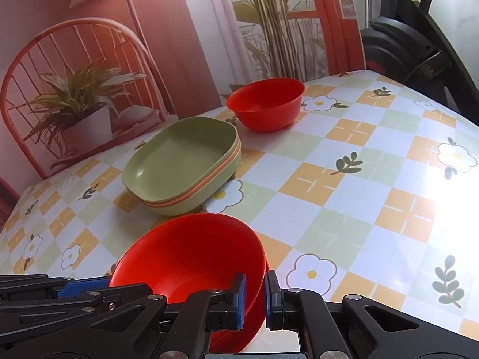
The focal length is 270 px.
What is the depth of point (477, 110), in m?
0.42
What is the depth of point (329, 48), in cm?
56.7
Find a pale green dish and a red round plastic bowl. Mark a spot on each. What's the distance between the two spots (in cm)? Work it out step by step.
Pale green dish: pixel (186, 150), depth ≈ 38.4 cm
Red round plastic bowl: pixel (274, 94), depth ≈ 41.5 cm
Gap across the image ≈ 16.5 cm
Depth gap = 41.5 - 38.4 = 3.1 cm
Straight-line distance = √(gap across the image² + depth gap²) = √(16.5² + 3.1²) = 16.8 cm
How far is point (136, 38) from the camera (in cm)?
45.6
